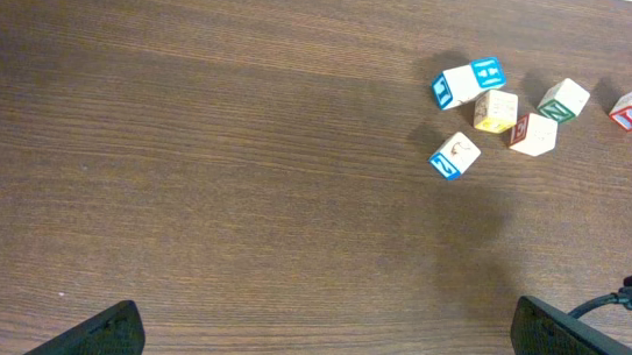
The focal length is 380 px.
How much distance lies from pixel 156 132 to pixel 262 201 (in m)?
0.118

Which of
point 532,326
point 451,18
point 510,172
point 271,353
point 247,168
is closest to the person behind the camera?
point 532,326

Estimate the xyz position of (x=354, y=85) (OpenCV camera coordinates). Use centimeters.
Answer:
(4.0, -9.4, 38.9)

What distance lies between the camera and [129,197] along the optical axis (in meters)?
0.341

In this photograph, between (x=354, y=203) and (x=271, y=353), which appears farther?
(x=354, y=203)

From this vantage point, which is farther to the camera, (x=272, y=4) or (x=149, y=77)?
(x=272, y=4)

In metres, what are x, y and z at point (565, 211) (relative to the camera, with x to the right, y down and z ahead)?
(0.259, 0.035, 0.380)

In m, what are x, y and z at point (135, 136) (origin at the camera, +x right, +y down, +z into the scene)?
(-0.166, -0.037, 0.354)

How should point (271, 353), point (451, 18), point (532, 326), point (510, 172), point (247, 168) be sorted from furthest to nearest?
1. point (451, 18)
2. point (510, 172)
3. point (247, 168)
4. point (271, 353)
5. point (532, 326)

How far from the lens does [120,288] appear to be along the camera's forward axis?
32.2cm

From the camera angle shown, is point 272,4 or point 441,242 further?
point 272,4

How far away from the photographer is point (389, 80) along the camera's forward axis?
1.294 feet

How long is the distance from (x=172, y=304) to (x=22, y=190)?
6.45 inches

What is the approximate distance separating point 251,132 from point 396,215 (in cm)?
16.0

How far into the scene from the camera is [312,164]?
36.4cm

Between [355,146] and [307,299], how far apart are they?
0.499ft

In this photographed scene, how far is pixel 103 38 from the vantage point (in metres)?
0.374

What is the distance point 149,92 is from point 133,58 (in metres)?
0.039

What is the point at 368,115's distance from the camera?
382 millimetres

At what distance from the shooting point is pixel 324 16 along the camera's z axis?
0.405 metres

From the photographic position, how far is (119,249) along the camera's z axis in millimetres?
329

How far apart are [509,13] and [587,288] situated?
31.3 centimetres

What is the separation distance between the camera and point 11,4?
37.3 centimetres
